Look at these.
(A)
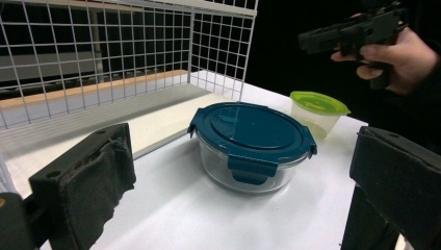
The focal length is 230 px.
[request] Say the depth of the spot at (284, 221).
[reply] 24.4 cm.
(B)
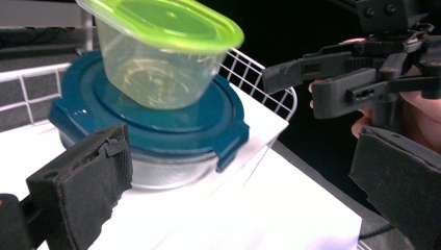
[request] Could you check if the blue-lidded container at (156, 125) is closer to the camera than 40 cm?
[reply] Yes.
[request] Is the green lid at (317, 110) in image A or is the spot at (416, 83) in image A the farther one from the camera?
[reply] The green lid at (317, 110) in image A.
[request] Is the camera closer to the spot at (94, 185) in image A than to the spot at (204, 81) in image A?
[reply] Yes.
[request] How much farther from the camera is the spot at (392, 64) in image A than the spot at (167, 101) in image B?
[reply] 14.4 cm.
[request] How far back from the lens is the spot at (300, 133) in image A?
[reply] 28.4 cm.
